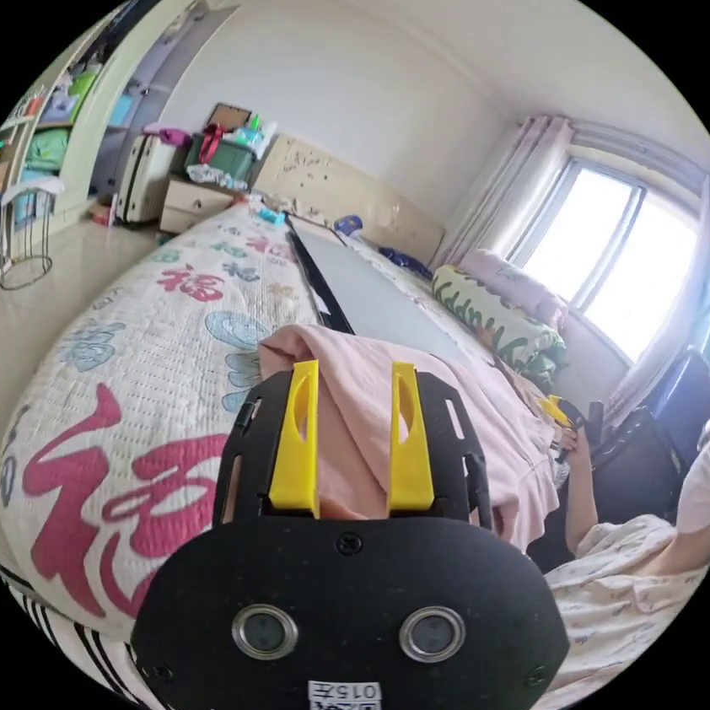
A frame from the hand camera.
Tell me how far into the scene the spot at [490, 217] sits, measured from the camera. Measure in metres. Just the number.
2.528
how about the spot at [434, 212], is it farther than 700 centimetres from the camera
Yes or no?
No.
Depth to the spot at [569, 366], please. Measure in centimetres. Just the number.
169.6
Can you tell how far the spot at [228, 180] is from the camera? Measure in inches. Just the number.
68.7
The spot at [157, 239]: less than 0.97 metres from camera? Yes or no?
No.
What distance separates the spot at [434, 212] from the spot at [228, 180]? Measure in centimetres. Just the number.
288.5
